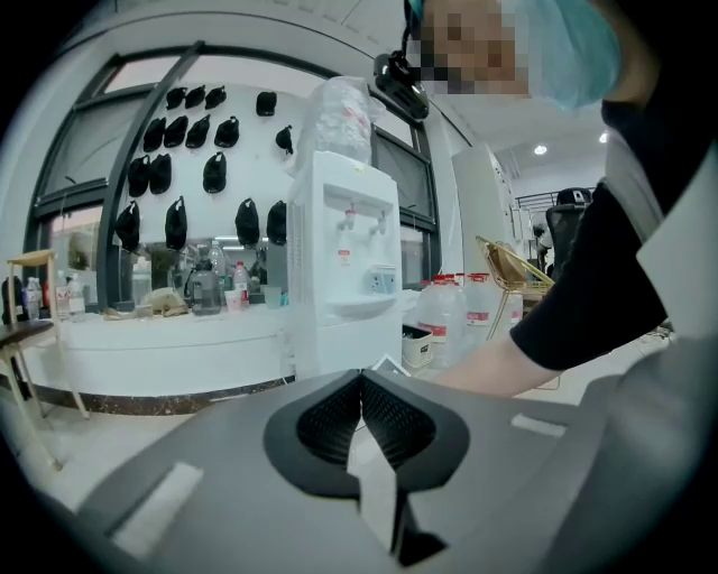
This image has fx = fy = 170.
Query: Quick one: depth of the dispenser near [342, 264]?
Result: 43.8 centimeters
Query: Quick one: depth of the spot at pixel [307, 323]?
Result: 41.2 centimeters
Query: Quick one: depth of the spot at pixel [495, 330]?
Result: 92.8 centimeters
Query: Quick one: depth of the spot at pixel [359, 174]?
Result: 41.7 centimeters
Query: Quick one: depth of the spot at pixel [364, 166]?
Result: 42.7 centimeters
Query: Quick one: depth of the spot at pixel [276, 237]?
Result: 89.5 centimeters
